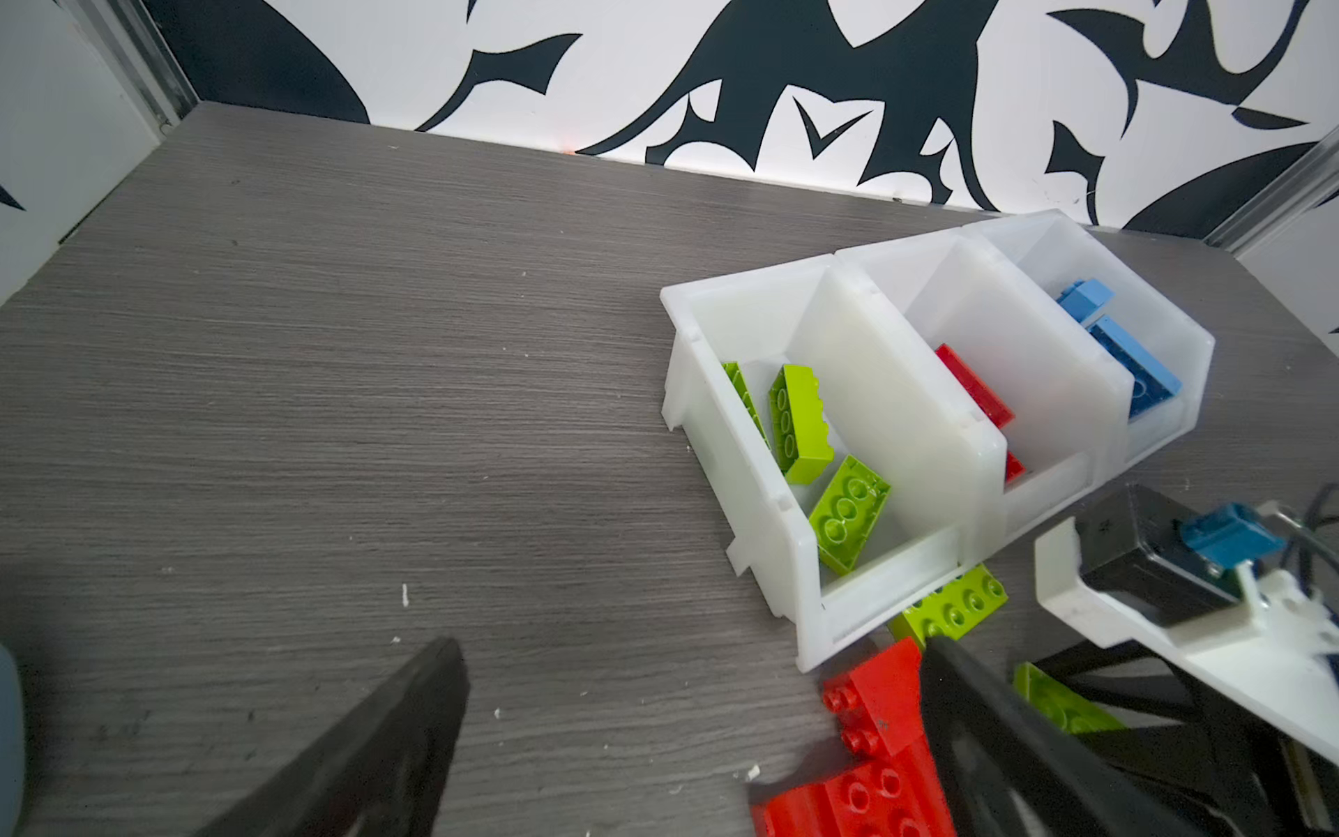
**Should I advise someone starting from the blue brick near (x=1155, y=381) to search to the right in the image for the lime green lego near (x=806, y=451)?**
no

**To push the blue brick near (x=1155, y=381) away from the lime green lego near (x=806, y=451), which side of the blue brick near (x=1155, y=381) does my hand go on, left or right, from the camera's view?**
left

